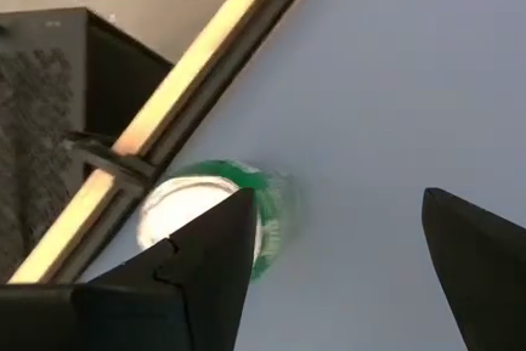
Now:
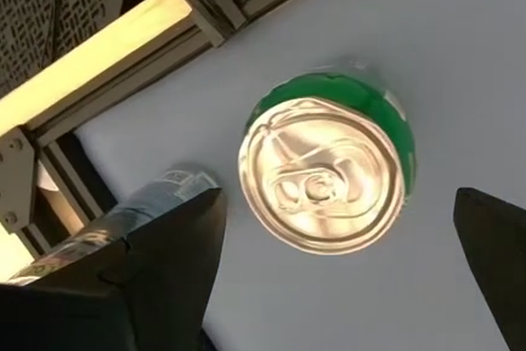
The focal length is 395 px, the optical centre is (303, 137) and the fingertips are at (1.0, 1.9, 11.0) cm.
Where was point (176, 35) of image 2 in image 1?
[109, 202]
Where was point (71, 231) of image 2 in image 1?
out of view
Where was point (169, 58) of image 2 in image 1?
[110, 221]
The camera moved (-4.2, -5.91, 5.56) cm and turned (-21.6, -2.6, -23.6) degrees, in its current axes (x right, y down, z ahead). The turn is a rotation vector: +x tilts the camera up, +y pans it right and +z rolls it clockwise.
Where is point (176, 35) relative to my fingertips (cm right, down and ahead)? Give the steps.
Same point in image 1: (109, 202)
Lens distortion: small
Corrected for the turn = (109, 202) rotated by (21.6, 2.6, 23.6) degrees = (143, -27)
Disparity in y = -27 - 35 = -62 px
Pixels from centre = -27 - 137 = -164 px
Depth = (focal length · move down - pixels from centre · move ahead) / disparity = (395 · (-5.91) - (-164) · 5.56) / (-62) = (-2334.45 - (-911.84)) / (-62) = -1422.61 / (-62) = 22.9 cm
Right of the camera = (x - centre x) · depth / focal length = (176 - 303) · 22.9 / 395 = -7.4 cm
Down from the camera = (y - centre y) · depth / focal length = (35 - 137) · 22.9 / 395 = -5.9 cm
From the fingertips = (right, down, depth) - fingertips = (-7.4, -5.9, 22.9) - (1.0, 1.9, 11.0) = (-8.4, -7.8, 11.9) cm
Would the fingertips close on that exact spot? no
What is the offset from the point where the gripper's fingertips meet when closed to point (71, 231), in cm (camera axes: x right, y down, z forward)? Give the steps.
Same point in image 1: out of view, so can't triangulate
Depth ≈ 27.1 cm
Right of the camera ≈ -16.2 cm
Down from the camera ≈ 6.5 cm
From the fingertips = (right, down, depth) - fingertips = (-16.2, 6.5, 27.1) - (1.0, 1.9, 11.0) = (-17.2, 4.6, 16.1) cm
Would the fingertips close on that exact spot? no
